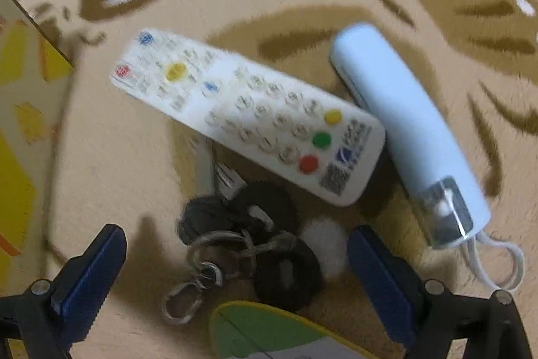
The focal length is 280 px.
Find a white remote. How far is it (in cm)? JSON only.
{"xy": [247, 114], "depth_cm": 12.3}
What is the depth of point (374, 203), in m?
0.11
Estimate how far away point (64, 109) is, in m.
0.17
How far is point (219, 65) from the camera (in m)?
0.13
